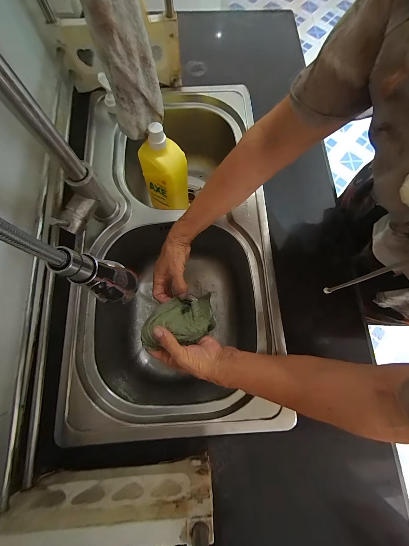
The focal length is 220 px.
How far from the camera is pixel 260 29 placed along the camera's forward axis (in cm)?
61.8

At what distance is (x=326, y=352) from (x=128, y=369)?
0.483 m

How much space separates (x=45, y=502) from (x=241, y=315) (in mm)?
461

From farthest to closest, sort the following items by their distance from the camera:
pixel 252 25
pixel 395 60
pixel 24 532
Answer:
pixel 252 25 → pixel 24 532 → pixel 395 60

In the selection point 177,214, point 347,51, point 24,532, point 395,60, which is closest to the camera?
point 395,60

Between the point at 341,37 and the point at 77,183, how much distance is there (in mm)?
354

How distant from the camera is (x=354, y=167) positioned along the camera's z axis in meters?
1.372

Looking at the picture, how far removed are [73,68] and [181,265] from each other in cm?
50.8

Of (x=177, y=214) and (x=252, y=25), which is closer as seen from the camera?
(x=177, y=214)

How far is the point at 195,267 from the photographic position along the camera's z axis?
0.674 m

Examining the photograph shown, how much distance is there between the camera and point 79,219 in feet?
1.213

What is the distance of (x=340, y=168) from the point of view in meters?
1.370

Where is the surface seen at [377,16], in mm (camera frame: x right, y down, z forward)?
(140, -207, 181)

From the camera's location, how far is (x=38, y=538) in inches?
8.66

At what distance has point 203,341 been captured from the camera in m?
0.374

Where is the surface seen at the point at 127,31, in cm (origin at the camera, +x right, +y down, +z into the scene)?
(-9.8, -30.6, 28.5)

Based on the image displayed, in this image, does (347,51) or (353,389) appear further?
(353,389)

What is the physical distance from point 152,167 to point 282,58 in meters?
0.551

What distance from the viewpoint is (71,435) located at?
0.340 m

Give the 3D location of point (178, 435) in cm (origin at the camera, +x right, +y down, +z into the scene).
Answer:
(-3.9, 24.4, 33.8)

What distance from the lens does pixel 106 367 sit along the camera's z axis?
420mm

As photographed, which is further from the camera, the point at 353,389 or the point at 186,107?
the point at 186,107

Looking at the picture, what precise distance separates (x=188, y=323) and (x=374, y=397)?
0.248 metres
